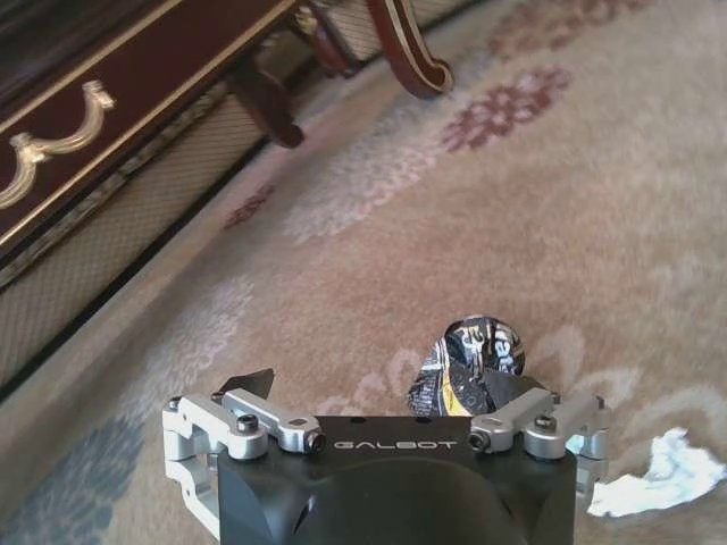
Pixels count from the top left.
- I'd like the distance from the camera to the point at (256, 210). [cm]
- Somewhere near 120.1cm.
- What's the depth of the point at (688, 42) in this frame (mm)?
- 515mm from the camera.
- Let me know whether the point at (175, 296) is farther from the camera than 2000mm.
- No
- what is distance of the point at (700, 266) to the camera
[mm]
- Roughly 310mm.
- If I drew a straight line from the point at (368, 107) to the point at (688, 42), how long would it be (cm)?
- I'd say 84.7cm.
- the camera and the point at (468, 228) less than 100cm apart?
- Yes
